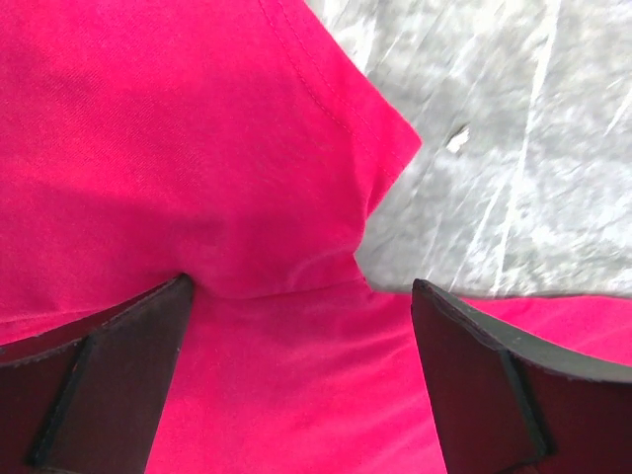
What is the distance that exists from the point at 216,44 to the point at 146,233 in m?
0.070

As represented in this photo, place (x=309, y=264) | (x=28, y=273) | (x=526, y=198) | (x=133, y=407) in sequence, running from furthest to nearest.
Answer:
(x=526, y=198)
(x=309, y=264)
(x=28, y=273)
(x=133, y=407)

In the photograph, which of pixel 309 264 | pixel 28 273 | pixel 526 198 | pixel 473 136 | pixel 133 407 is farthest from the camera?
pixel 526 198

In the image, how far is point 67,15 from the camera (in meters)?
0.114

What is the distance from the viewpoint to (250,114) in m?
0.140

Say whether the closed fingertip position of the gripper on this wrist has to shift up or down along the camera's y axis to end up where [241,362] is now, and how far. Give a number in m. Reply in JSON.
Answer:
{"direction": "down", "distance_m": 0.036}

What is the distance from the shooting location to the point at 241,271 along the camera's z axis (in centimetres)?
15.5

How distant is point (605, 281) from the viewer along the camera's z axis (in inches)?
10.13

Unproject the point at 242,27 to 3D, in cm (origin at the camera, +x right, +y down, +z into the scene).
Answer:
(-2.5, -7.3, 13.1)

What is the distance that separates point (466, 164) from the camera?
187 mm

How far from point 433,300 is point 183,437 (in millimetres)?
127

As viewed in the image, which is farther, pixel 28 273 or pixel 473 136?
pixel 473 136

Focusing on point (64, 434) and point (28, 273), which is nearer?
point (64, 434)

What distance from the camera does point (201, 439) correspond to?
0.173 metres

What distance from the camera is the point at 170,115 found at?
0.131 metres

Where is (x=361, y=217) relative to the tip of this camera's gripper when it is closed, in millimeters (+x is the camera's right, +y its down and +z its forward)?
(26, -27, 13)

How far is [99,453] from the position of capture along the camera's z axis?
89mm

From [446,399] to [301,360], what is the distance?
0.082 meters

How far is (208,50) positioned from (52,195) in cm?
7.0

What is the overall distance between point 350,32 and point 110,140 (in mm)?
97

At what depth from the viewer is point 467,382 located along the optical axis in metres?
0.094

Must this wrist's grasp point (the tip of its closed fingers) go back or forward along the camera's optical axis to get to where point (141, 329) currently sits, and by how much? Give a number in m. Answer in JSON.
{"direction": "back", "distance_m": 0.040}

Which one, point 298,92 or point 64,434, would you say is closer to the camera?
point 64,434

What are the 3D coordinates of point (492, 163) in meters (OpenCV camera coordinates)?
(0.089, -0.038, 0.192)

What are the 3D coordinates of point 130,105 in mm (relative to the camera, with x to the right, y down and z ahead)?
(-61, -44, 127)

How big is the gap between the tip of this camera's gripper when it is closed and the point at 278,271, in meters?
0.015

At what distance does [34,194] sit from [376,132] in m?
0.125
